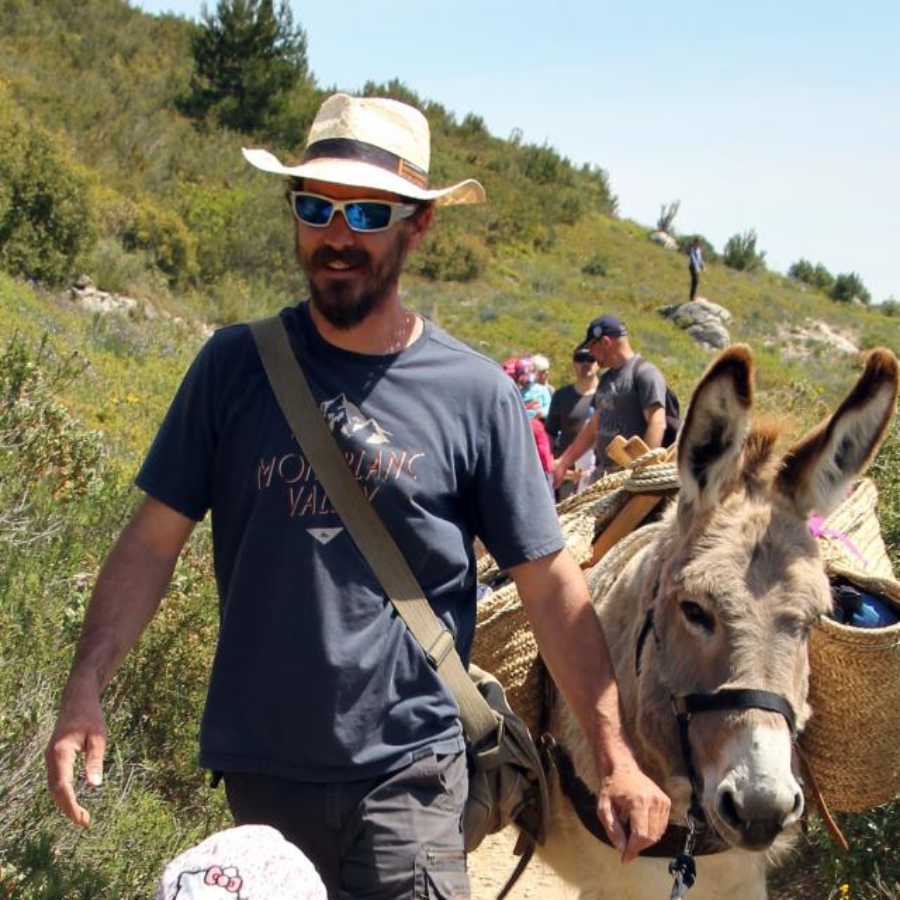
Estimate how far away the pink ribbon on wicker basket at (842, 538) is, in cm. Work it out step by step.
Edges: (810, 521), (867, 561)
Actual size ≈ 22.9 cm
Apparent size = √((867 − 810)² + (561 − 521)²) = 70 px
Focal length ≈ 1120 px
Depth = focal length × actual size / apparent size = 1120 × 22.9 / 70 = 366.4 cm
